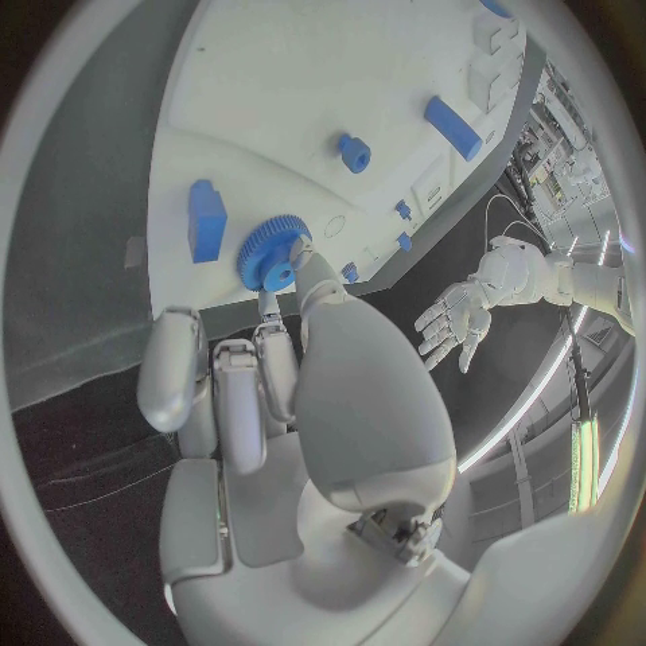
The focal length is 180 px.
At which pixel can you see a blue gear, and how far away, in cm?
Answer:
column 273, row 252, 11.6 centimetres
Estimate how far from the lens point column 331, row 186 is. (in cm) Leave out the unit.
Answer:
10.0
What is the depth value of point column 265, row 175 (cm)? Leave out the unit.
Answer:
8.2
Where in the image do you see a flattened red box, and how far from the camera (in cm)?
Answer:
Not in view
